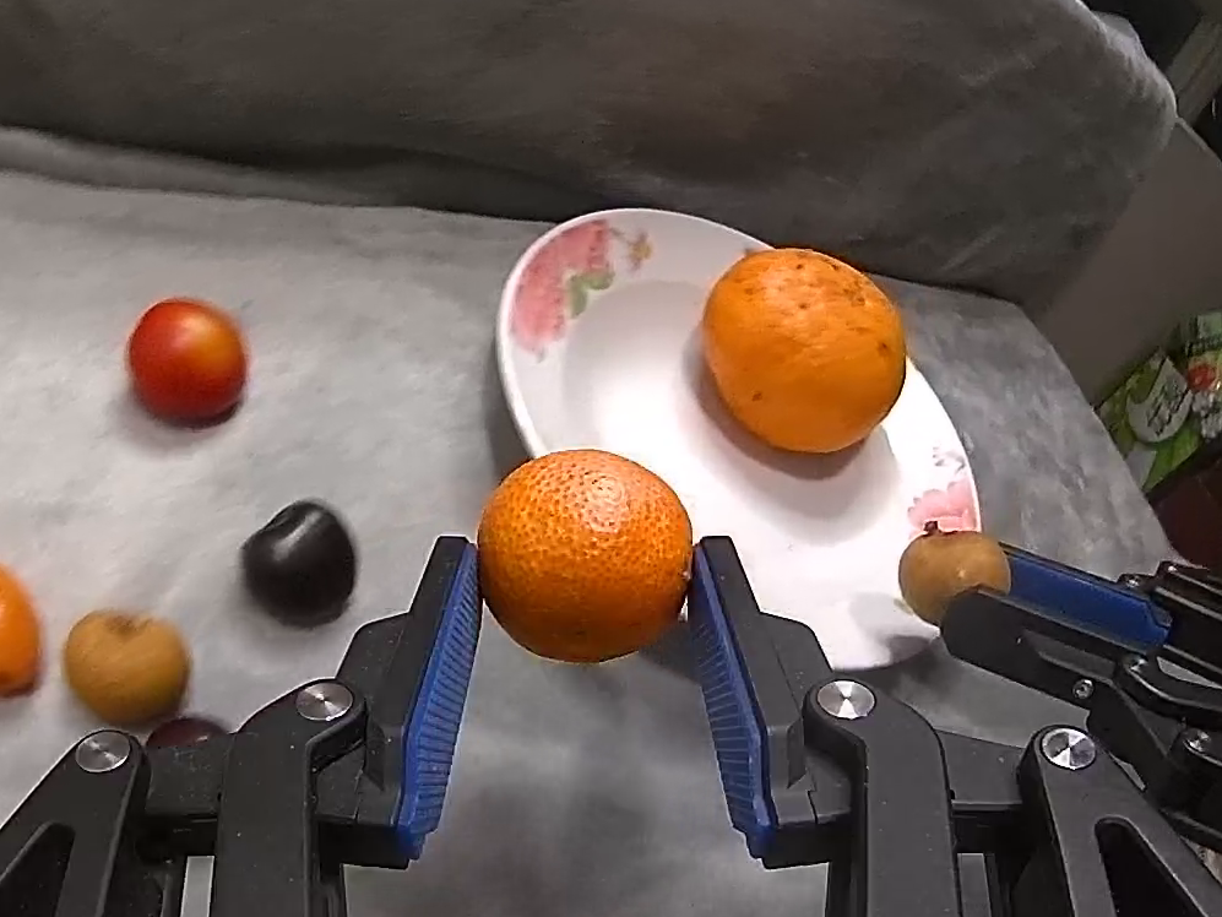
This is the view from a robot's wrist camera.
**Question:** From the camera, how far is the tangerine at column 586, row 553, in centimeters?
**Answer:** 10.9 cm.

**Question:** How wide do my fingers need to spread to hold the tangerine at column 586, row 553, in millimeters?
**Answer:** 34 mm.

